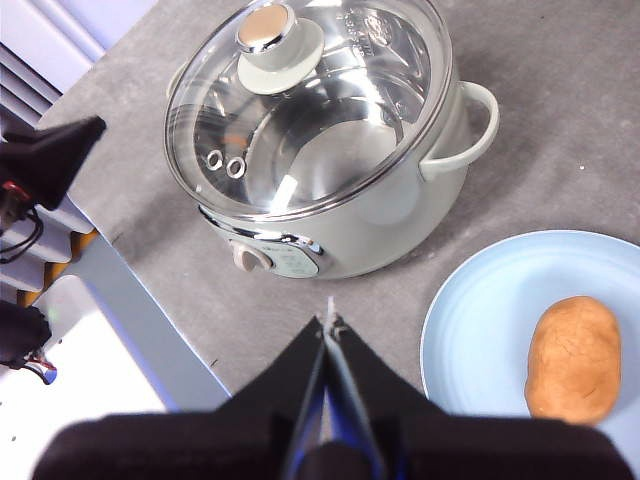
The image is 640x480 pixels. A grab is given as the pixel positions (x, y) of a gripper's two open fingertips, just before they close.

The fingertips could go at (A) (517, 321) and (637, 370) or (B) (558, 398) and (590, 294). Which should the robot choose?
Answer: A

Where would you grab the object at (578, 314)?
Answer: [[511, 347], [634, 372]]

